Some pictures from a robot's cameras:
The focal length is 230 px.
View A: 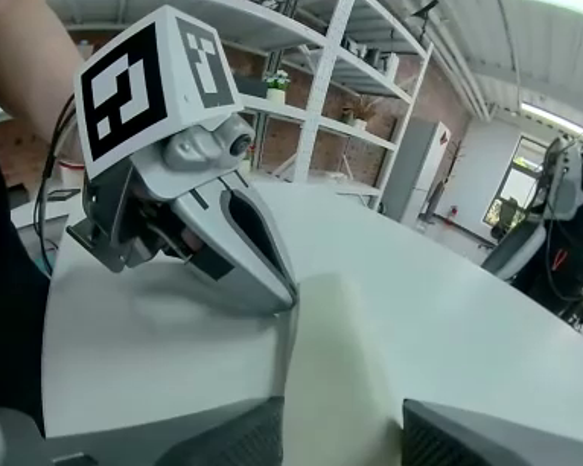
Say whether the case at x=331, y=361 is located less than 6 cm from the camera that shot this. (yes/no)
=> no
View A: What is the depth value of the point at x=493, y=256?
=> about 95 cm
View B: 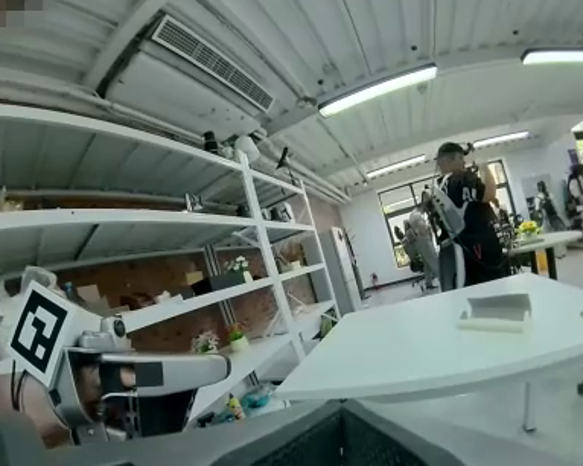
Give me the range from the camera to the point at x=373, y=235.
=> about 514 cm
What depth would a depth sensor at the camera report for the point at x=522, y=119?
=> about 270 cm
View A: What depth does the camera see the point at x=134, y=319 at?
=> about 15 cm
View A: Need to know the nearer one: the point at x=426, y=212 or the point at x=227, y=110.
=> the point at x=227, y=110
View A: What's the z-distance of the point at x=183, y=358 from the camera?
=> about 13 cm
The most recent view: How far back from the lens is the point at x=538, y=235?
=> about 126 cm
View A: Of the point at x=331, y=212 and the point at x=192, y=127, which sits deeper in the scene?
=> the point at x=331, y=212
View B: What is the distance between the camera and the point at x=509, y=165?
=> about 379 cm
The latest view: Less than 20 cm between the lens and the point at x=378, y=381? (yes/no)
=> no
